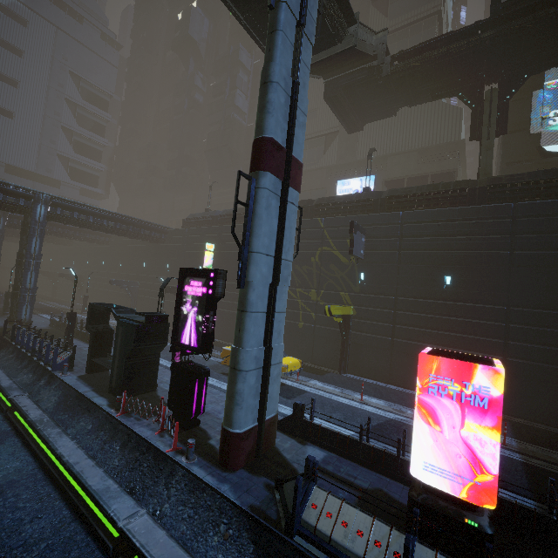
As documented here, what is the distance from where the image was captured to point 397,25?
36625mm

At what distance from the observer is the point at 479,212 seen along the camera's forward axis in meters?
16.9

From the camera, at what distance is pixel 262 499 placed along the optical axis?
734 cm

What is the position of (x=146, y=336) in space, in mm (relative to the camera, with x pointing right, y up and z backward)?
(-6035, -2592, -12664)

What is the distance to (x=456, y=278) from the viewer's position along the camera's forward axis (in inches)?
686

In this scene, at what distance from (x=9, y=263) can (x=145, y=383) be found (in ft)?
310

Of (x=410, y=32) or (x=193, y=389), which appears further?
(x=410, y=32)

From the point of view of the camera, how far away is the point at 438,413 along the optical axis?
47.8ft

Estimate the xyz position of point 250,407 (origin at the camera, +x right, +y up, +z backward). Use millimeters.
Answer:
(-872, -3958, -8586)

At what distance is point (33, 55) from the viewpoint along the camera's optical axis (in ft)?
177

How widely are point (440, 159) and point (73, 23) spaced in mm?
78545

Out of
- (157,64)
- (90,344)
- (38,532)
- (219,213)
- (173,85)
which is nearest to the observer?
(38,532)

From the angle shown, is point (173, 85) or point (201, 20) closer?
point (201, 20)

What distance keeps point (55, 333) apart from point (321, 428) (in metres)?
24.8

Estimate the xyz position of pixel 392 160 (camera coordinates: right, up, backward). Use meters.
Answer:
(14.35, 14.90, -35.19)

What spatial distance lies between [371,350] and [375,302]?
343 centimetres

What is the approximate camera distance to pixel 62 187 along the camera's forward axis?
5900 cm

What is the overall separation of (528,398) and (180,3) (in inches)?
3826

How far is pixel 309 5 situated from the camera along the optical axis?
10.1m

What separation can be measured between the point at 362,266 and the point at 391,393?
29.1 feet

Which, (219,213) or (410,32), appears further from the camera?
(410,32)

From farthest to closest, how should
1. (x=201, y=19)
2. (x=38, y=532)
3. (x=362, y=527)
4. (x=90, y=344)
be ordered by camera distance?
1. (x=201, y=19)
2. (x=90, y=344)
3. (x=38, y=532)
4. (x=362, y=527)

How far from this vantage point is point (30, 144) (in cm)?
5434
